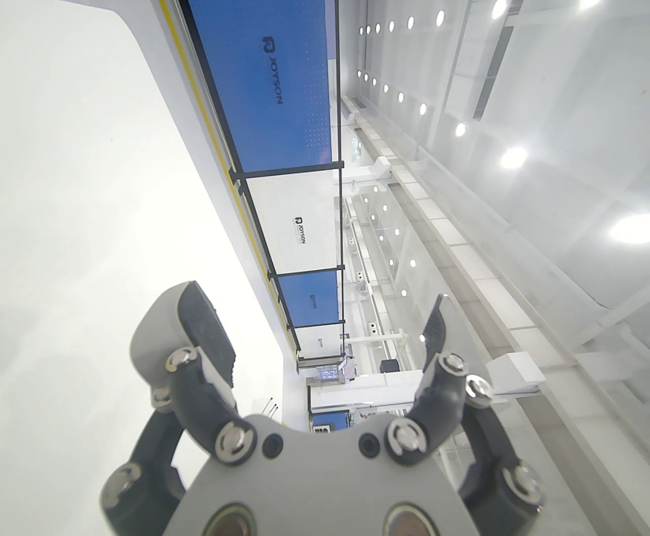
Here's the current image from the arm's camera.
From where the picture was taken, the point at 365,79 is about 6.611 m away.
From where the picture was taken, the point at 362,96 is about 6.916 m away.
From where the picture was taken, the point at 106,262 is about 0.227 m away.
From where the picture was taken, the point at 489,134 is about 3.136 m away.
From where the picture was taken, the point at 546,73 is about 2.296 m away.
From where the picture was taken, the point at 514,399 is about 2.809 m away.
